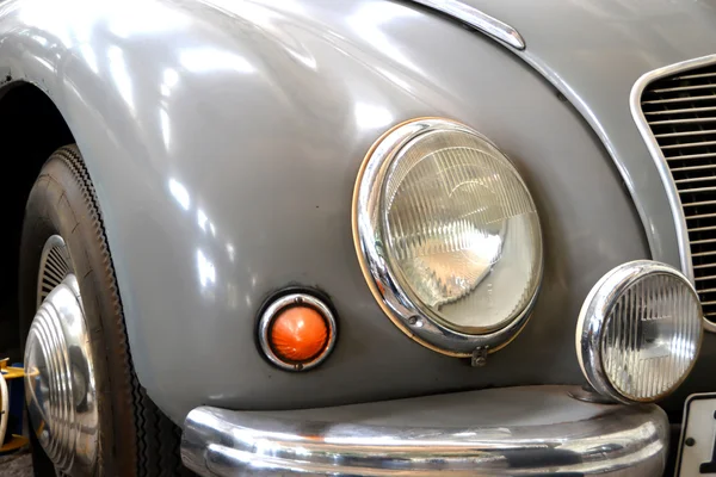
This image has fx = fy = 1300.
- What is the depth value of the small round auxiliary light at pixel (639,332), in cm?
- Approximately 116.9 centimeters.
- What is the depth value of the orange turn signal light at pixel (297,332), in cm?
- Approximately 117.8 centimeters.
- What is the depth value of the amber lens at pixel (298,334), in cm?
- Approximately 117.8 centimeters.
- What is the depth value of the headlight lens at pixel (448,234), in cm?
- Approximately 118.9 centimeters.
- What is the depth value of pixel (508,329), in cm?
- Approximately 121.4 centimeters.
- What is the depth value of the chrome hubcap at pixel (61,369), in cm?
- Approximately 145.1 centimeters.
